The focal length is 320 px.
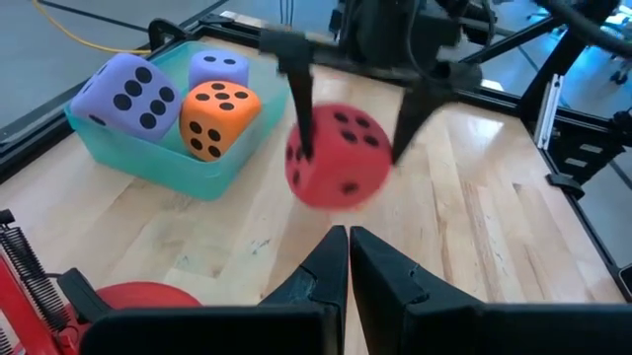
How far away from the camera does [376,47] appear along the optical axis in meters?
0.223

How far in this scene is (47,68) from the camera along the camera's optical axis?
6.176 feet

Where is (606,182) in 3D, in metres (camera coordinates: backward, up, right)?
(-2.222, -0.017, 2.025)

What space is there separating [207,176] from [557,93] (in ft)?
2.222

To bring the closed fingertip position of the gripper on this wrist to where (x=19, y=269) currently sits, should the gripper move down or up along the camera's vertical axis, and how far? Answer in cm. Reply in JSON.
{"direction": "down", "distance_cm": 2.6}

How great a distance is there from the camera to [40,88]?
1746 mm

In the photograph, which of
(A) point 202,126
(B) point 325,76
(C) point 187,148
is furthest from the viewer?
(B) point 325,76

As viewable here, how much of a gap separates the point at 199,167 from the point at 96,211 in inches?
4.66

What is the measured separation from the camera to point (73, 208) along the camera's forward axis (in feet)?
1.072

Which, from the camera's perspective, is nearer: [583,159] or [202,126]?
[202,126]

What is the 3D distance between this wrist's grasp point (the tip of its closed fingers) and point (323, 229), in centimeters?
26.3

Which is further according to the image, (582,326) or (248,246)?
(248,246)

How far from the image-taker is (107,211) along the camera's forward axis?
332mm

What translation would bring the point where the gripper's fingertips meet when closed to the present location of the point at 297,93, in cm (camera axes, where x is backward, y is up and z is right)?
(-13.5, 8.6, -2.6)

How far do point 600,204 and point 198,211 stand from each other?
255.3 centimetres

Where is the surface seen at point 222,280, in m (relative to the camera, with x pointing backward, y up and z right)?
(-0.302, -0.095, -0.091)

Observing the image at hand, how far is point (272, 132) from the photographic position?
48.3cm

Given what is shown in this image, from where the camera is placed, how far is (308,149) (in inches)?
10.73

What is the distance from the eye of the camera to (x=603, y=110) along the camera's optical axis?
114.06 inches

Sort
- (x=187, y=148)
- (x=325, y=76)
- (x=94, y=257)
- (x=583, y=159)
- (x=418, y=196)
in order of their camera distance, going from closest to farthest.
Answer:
(x=94, y=257) < (x=187, y=148) < (x=418, y=196) < (x=325, y=76) < (x=583, y=159)

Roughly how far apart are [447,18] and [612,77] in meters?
4.918

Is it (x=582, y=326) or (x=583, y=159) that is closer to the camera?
(x=582, y=326)

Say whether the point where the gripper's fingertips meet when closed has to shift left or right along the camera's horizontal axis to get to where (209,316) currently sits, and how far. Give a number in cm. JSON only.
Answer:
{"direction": "left", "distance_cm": 2.2}

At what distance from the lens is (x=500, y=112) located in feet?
2.267

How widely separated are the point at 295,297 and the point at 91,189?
377 millimetres

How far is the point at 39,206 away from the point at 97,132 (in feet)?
0.305

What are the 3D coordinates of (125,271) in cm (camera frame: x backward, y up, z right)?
(-29.0, -8.4, -17.6)
